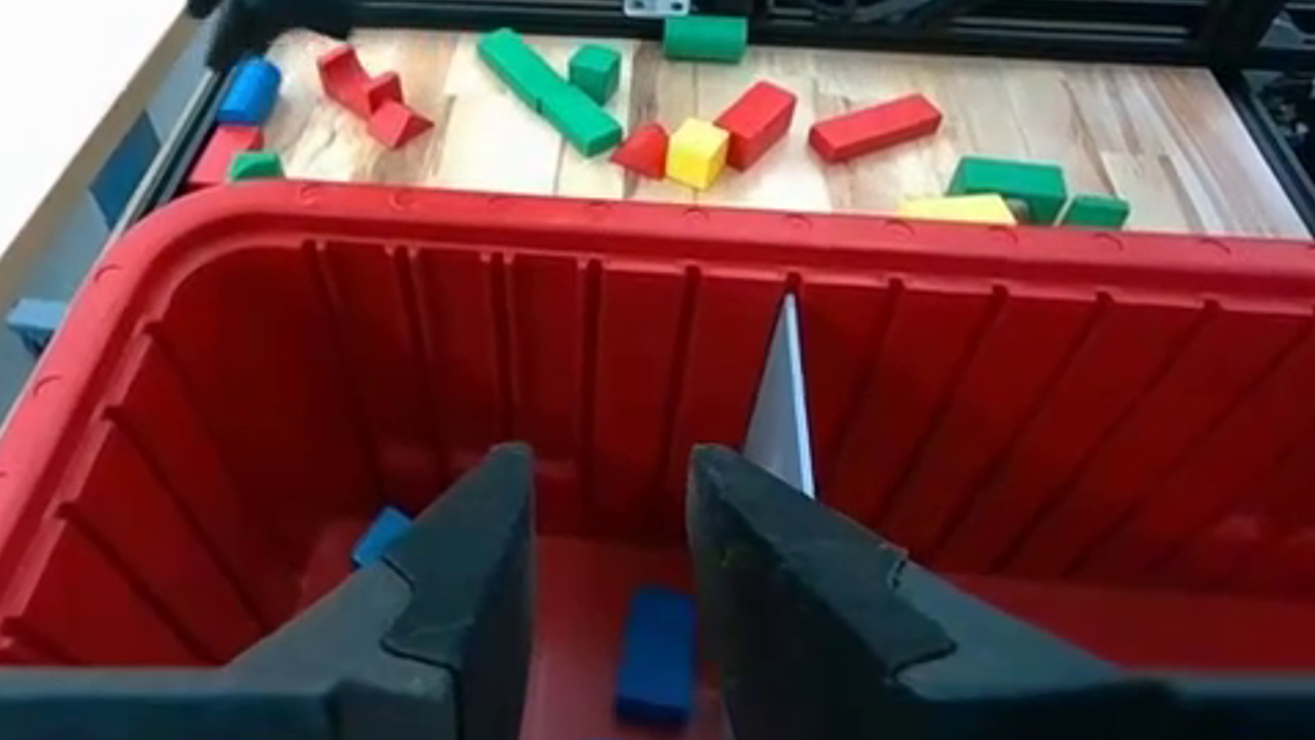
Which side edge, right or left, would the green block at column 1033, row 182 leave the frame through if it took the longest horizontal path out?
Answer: left
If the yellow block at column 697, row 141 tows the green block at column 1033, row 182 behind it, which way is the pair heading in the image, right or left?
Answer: left
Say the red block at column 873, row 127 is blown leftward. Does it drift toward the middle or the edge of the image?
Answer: the middle
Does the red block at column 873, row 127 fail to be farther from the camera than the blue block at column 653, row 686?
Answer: no
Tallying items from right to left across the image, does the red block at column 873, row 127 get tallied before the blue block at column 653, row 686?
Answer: yes
